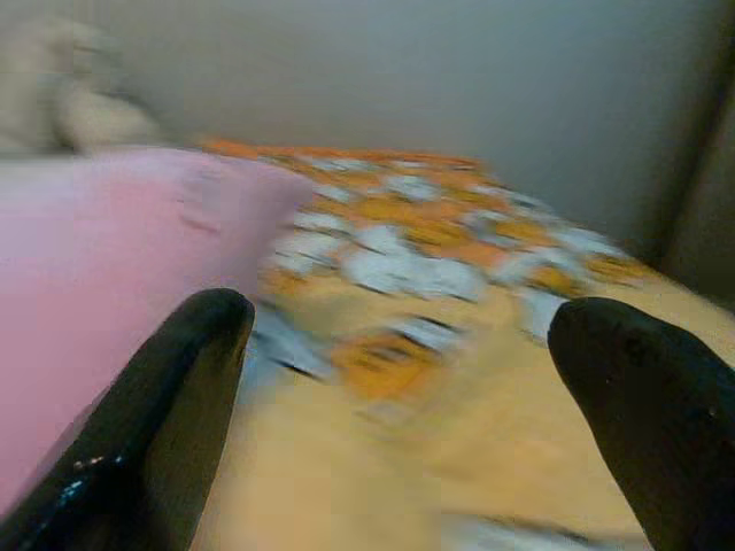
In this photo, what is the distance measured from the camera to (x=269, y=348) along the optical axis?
0.339 m

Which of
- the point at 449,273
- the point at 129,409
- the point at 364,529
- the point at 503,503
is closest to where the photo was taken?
the point at 129,409

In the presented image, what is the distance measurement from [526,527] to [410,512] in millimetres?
92

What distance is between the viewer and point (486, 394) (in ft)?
1.257

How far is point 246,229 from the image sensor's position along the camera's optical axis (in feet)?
1.050

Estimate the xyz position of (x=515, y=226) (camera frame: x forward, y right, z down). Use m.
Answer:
(0.810, 0.258, -0.076)

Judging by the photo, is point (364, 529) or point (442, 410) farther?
point (442, 410)

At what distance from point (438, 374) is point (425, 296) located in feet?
0.523

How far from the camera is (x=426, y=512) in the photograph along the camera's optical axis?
0.244m

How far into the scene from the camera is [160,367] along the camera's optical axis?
0.068m

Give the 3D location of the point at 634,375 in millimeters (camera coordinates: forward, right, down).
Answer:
(76, 44, 17)

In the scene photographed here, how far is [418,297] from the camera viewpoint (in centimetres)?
53.7

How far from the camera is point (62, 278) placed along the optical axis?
0.225 metres

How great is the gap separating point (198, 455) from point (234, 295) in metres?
0.034

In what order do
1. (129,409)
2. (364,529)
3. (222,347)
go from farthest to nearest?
(364,529)
(222,347)
(129,409)

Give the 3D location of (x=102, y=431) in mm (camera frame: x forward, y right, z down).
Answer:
(58, -33, 20)

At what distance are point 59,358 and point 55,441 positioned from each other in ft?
0.118

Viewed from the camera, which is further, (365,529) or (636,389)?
(365,529)

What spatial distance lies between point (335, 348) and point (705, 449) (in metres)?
0.379

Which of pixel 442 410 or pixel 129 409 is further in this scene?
pixel 442 410

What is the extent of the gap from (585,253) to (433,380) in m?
0.429

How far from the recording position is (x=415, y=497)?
0.821 feet

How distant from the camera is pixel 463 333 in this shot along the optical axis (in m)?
0.456
